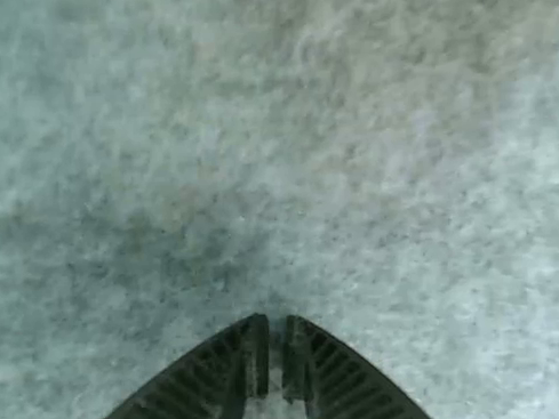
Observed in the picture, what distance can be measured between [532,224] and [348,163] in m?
0.053

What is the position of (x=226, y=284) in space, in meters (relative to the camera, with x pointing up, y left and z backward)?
(-0.022, 0.015, -0.148)

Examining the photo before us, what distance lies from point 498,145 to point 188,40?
0.089 metres

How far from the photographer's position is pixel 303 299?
14.7 centimetres

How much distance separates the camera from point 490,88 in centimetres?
14.2

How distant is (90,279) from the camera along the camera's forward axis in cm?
14.9

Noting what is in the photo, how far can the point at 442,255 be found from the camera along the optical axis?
144mm

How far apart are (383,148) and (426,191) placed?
17 mm

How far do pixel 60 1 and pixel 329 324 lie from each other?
0.381 feet

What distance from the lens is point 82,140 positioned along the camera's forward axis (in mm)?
147

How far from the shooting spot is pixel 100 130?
14.7 cm

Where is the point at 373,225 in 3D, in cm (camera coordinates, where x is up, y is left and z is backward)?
(-0.4, -2.6, -14.5)

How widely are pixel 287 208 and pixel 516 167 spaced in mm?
63

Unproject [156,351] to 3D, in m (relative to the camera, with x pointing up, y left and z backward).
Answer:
(-0.041, 0.036, -0.149)

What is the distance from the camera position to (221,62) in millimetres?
144

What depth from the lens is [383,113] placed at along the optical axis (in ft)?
0.471

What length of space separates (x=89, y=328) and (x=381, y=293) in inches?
3.30

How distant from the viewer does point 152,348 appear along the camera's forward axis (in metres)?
0.149
